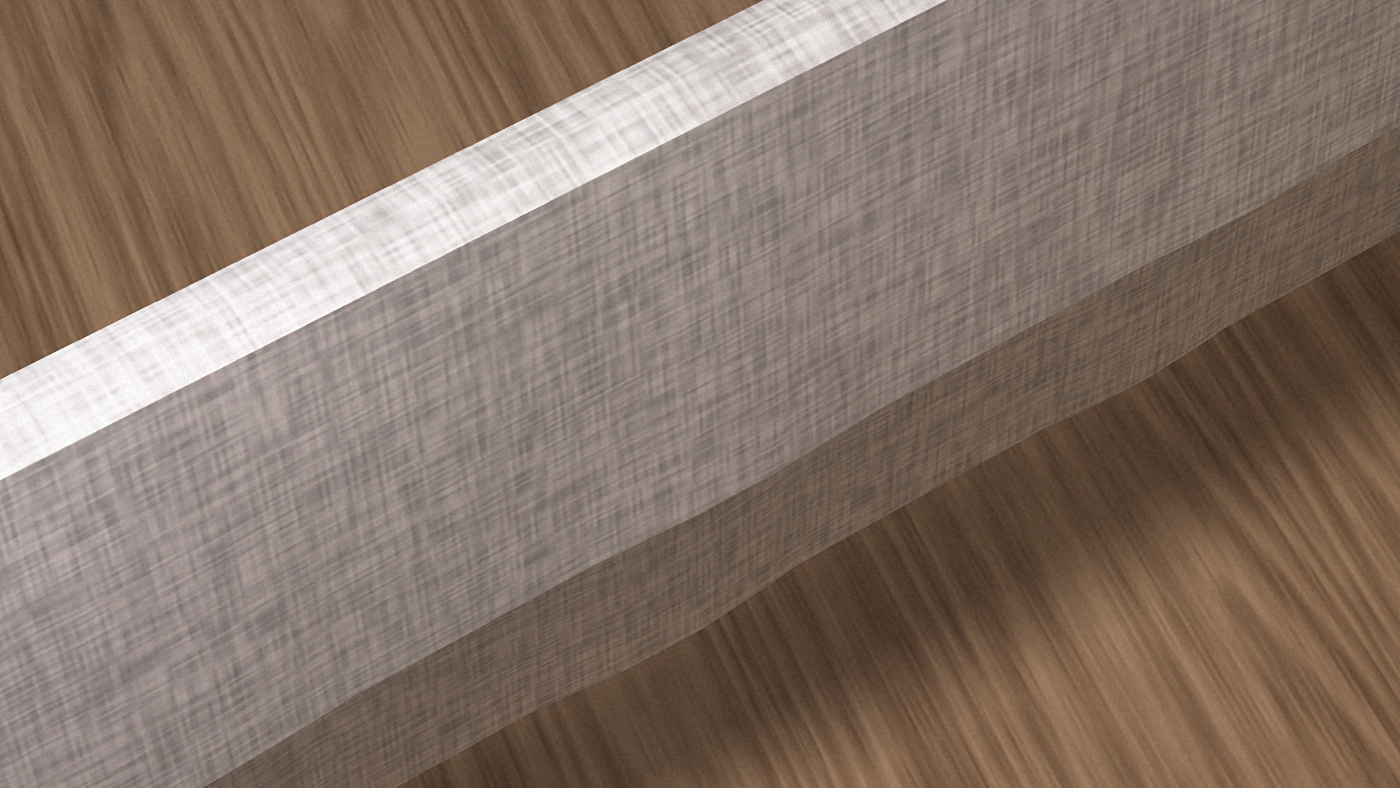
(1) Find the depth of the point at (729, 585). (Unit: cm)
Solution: 73.8
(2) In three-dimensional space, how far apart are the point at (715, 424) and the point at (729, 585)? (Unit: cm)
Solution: 9.9
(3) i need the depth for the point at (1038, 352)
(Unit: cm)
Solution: 74.8
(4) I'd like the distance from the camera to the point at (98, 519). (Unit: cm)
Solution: 56.4
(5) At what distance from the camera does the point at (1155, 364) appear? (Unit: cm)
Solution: 77.9
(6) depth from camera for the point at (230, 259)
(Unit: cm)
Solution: 90.4
